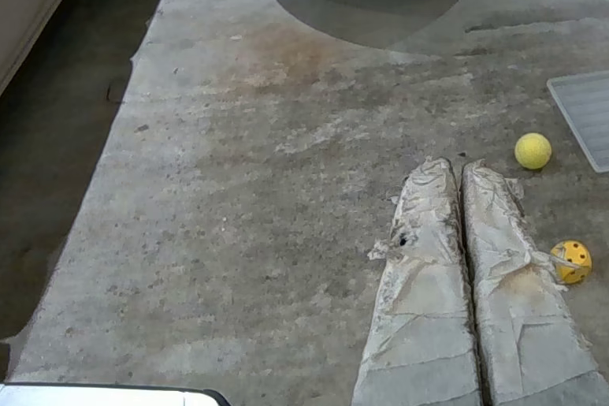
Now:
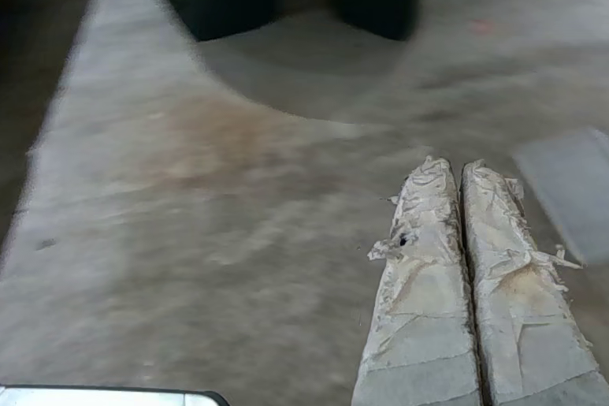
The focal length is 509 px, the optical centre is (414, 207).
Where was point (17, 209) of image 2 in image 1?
[121, 101]
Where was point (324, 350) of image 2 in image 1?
[369, 220]
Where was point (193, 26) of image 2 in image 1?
out of view
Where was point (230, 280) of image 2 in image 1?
[294, 164]
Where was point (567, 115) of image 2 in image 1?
[599, 58]
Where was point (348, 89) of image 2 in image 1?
[404, 26]
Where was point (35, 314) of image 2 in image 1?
[134, 178]
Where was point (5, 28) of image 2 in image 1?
out of view
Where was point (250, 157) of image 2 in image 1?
[316, 73]
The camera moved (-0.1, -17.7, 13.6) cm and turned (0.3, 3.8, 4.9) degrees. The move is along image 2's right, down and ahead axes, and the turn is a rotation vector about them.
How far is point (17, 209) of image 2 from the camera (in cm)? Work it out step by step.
In image 1: (121, 101)
Lens distortion: small
Corrected for the turn = (121, 101) rotated by (-0.3, -3.8, -4.9) degrees = (66, 127)
Disparity in y = 127 - 209 = -82 px
Pixels from centre = 127 - 207 = -80 px
Depth = (focal length × move down - pixels from centre × move ahead) / disparity = (509 × (-17.7) - (-80) × 13.6) / (-82) = (-9009.3 - (-1088)) / (-82) = -7921.3 / (-82) = 96.6 cm
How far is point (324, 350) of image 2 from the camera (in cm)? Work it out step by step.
In image 1: (369, 220)
Lens distortion: small
Corrected for the turn = (369, 220) rotated by (-0.3, -3.8, -4.9) degrees = (336, 228)
Disparity in y = 228 - 350 = -122 px
Pixels from centre = 228 - 207 = 21 px
Depth = (focal length × move down - pixels from centre × move ahead) / disparity = (509 × (-17.7) - 21 × 13.6) / (-122) = (-9009.3 - 285.6) / (-122) = -9294.9 / (-122) = 76.2 cm
